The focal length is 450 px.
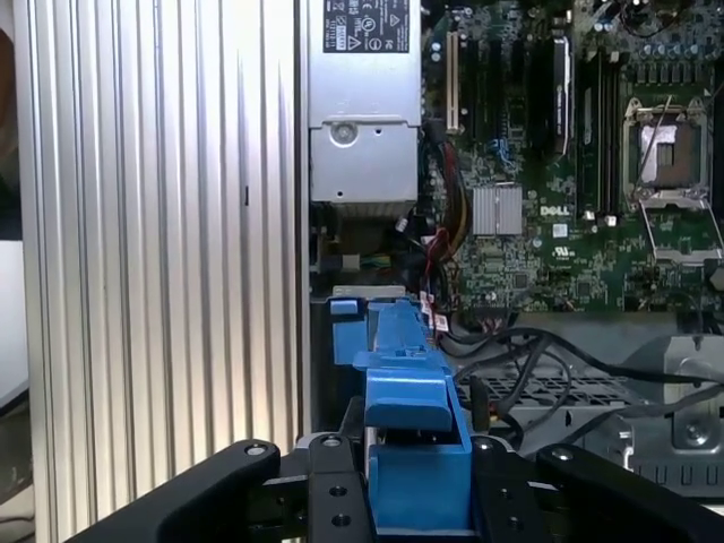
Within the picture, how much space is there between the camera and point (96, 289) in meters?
0.429

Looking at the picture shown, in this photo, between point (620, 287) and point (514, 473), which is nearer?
point (514, 473)

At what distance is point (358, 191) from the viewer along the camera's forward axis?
0.262m

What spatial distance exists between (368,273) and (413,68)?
0.146 meters

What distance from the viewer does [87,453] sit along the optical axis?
437mm

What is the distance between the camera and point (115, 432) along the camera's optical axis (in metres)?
0.433

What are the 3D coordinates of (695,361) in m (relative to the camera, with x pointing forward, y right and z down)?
(0.326, 0.246, 0.062)

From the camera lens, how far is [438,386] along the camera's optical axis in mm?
107

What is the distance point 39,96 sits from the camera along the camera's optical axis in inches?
16.73

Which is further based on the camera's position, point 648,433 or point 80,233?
point 80,233

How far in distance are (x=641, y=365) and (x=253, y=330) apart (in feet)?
1.104

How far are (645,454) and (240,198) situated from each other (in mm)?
402

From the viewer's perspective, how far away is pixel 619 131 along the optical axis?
395 mm

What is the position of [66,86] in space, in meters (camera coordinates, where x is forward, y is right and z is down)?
(0.423, -0.282, -0.183)

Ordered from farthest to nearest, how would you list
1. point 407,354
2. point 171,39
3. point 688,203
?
point 171,39 → point 688,203 → point 407,354

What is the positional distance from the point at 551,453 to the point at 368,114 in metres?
0.211

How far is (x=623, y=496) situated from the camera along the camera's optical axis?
0.280 ft

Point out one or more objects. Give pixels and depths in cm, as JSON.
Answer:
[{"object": "blue caddy", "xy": [413, 396], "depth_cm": 10.3}]
